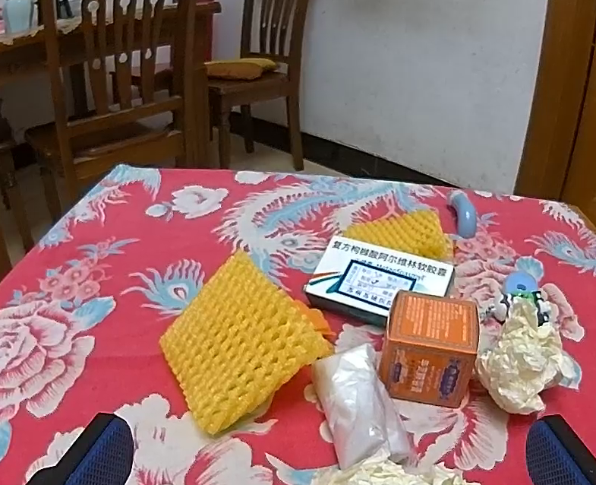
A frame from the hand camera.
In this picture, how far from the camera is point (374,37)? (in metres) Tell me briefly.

Looks like 1.649 m.

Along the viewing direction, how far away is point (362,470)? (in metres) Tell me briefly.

Somewhere near 0.167 m.

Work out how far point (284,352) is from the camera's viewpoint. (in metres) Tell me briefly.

Approximately 0.224 m.

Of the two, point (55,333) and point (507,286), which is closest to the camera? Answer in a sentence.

Point (55,333) is the nearer one.

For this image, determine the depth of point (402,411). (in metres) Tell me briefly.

Roughly 0.241 m from the viewpoint.

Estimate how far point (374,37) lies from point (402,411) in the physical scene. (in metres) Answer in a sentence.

My estimate is 1.673 m.

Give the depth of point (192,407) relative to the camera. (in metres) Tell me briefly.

About 0.223 m from the camera.

